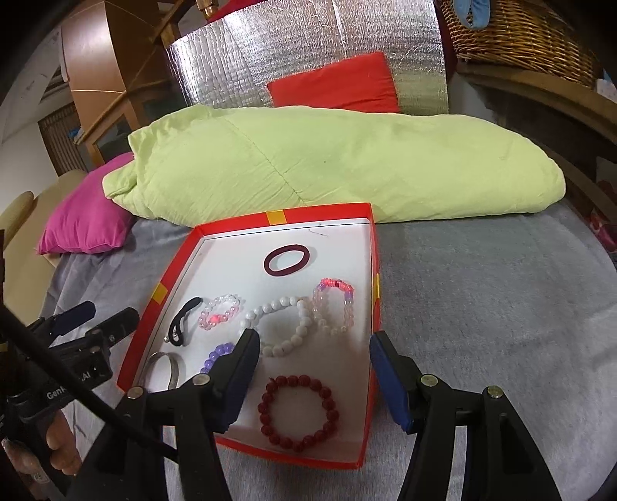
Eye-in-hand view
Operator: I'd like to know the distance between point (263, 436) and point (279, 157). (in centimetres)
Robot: 30.4 centimetres
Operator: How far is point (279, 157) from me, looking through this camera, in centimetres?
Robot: 27.9 centimetres
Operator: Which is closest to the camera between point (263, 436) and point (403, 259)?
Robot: Point (263, 436)
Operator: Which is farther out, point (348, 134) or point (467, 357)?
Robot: Point (348, 134)
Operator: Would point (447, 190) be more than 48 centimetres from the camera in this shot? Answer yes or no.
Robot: No
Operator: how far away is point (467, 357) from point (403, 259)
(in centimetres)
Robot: 12.6 centimetres
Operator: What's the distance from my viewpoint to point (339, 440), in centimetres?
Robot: 13.6 centimetres
